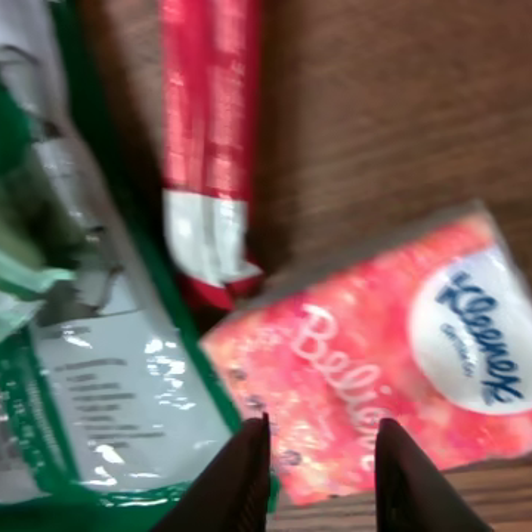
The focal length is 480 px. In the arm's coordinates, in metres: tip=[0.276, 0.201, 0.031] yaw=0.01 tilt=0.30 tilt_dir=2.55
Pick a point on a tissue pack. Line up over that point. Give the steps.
Tissue pack: at (415, 371)
Going straight down, the gripper lands at: (338, 398)
Offset right in the picture ≈ 0.017 m
Offset up in the picture ≈ 0.009 m
Picture right, in the arm's axes = (cos(yaw), sin(yaw)) = (cos(0.01), sin(0.01)) = (1.000, 0.010)
Picture up, in the arm's axes = (-sin(yaw), cos(yaw)) = (-0.010, 1.000)
Move = offset right × picture right + offset up × picture up = 0.017 × (1.000, 0.010) + 0.009 × (-0.010, 1.000) = (0.017, 0.009) m
Target = tip + move = (0.276, 0.201) + (0.017, 0.009) = (0.293, 0.210) m
Distance to move = √(0.017² + 0.009²) = 0.019 m
Lined up to begin with (within 0.02 m)? 0.019 < 0.02, so yes
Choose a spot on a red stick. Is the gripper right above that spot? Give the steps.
Red stick: at (210, 135)
Going straight down, the gripper lands at: (338, 398)
Offset right in the picture ≈ -0.035 m
Offset up in the picture ≈ 0.058 m
Picture right, in the arm's axes = (cos(yaw), sin(yaw)) = (cos(0.01), sin(0.01)) = (1.000, 0.010)
Picture up, in the arm's axes = (-sin(yaw), cos(yaw)) = (-0.010, 1.000)
Move = offset right × picture right + offset up × picture up = -0.035 × (1.000, 0.010) + 0.058 × (-0.010, 1.000) = (-0.036, 0.058) m
Target = tip + move = (0.276, 0.201) + (-0.036, 0.058) = (0.240, 0.259) m
Distance to move = √((-0.036)² + 0.058²) = 0.068 m
Lined up (within 0.02 m)? 0.068 ≥ 0.02, so no
